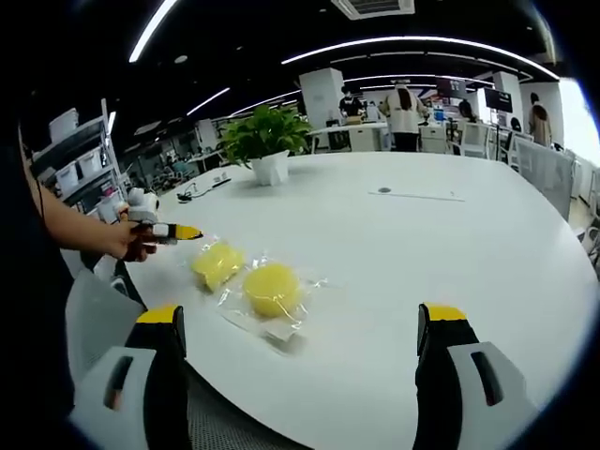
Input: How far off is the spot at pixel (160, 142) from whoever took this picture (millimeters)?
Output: 4878 millimeters.
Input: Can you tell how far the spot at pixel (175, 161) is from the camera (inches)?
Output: 209.8 inches.
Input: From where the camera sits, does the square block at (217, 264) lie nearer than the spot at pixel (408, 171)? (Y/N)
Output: Y.
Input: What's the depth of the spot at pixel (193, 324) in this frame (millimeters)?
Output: 256 millimeters.
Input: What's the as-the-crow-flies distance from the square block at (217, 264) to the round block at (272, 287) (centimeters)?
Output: 13.2 centimeters.
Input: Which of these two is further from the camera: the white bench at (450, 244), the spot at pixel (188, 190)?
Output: The spot at pixel (188, 190).
